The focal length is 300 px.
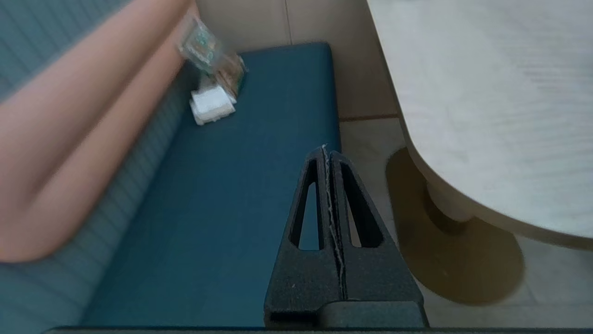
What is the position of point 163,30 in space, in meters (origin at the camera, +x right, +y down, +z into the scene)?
(-0.412, -0.427, 0.924)

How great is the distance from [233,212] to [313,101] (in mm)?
500

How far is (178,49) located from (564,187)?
3.364 feet

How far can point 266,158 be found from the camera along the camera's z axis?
87.1cm

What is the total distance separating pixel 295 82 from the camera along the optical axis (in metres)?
1.159

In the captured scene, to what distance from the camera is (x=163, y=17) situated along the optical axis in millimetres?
927

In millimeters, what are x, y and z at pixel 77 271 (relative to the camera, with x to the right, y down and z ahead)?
(-479, 222, 647)

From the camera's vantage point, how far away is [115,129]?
695 millimetres

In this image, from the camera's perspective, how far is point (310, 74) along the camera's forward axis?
1184mm

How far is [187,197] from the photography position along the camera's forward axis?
0.810m

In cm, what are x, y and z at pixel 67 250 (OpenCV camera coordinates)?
(-48.8, 17.4, 63.2)

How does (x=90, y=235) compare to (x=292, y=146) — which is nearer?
(x=90, y=235)

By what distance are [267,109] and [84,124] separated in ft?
1.844

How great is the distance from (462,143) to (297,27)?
123.0 centimetres

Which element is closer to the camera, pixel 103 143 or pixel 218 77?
pixel 103 143

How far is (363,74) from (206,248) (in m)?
1.213

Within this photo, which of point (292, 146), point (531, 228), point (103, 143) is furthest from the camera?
point (292, 146)

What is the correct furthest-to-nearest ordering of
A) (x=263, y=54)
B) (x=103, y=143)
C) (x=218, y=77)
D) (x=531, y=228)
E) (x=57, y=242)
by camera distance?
(x=263, y=54)
(x=218, y=77)
(x=103, y=143)
(x=57, y=242)
(x=531, y=228)

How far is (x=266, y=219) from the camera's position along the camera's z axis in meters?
0.721

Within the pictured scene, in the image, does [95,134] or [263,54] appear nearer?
[95,134]

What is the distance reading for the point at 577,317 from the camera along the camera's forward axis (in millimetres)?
882

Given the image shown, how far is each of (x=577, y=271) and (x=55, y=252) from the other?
1.461 m

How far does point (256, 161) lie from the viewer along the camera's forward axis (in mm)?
870
